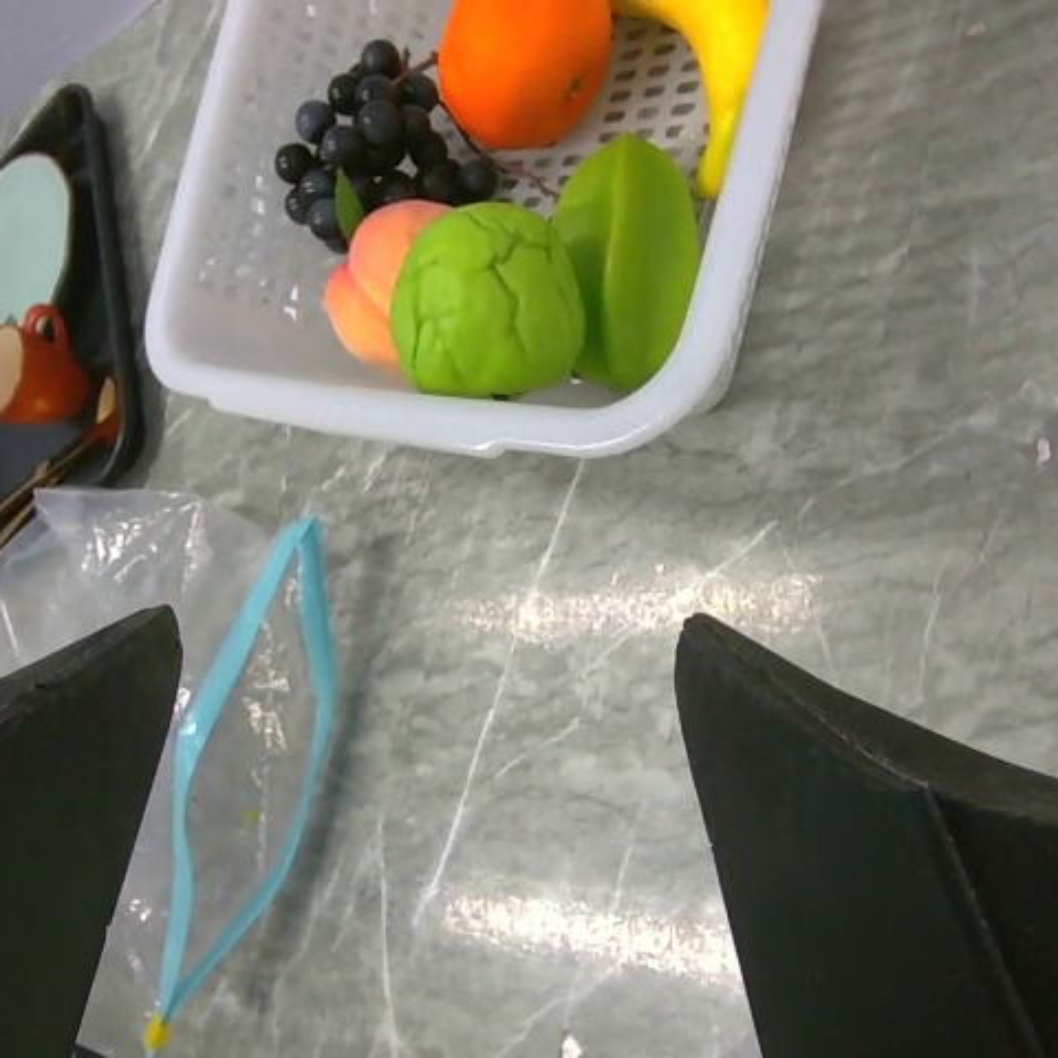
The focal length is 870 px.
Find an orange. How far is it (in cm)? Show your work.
Pixel: (525, 65)
Edges: (439, 74), (605, 74)
Size in the image = 605 - 439 = 166 px
Physical size ≈ 6.7 cm
Depth = focal length × physical size / size in the image = 870 × 6.7 / 166 = 35.1 cm
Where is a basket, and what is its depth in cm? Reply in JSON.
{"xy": [241, 340], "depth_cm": 39.5}
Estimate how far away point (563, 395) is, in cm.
34.0
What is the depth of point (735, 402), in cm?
32.7
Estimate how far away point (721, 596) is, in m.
0.317
